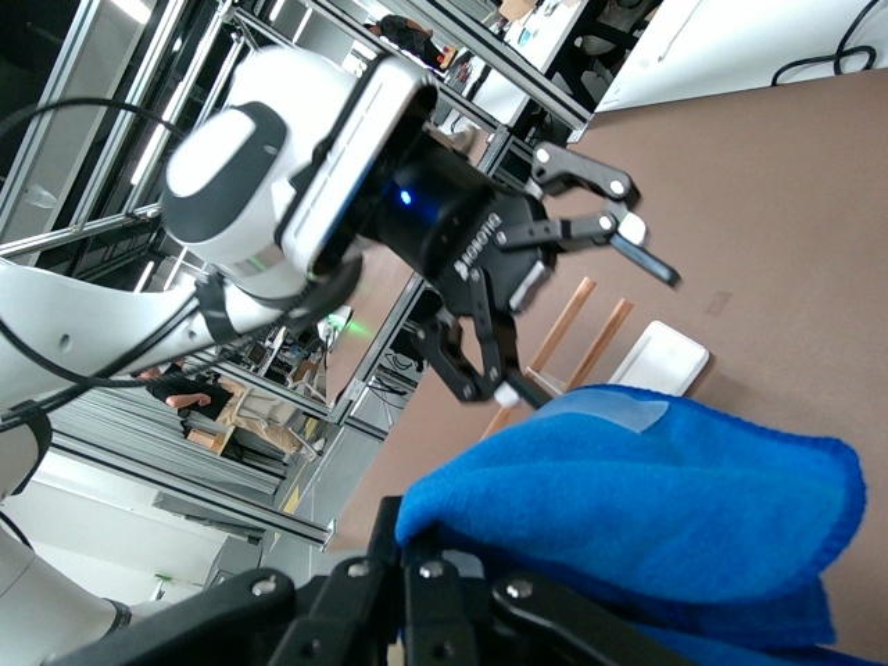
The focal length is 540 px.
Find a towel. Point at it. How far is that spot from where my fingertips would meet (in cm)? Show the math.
Where the fingertips would meet: pixel (412, 530), depth ≈ 16.4 cm
Towel: pixel (698, 519), depth ≈ 12.7 cm
Forward = object depth − fingertip depth = 12.7 − 16.4 = -3.7 cm
Right of the fingertips ≈ 7.1 cm
Down from the fingertips ≈ -1.6 cm
Straight-line distance = √(forward² + right² + down²) = √((-3.7)² + 7.1² + (-1.6)²) = 8.2 cm
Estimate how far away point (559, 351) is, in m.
0.82
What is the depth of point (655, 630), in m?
0.11
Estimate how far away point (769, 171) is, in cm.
61.2
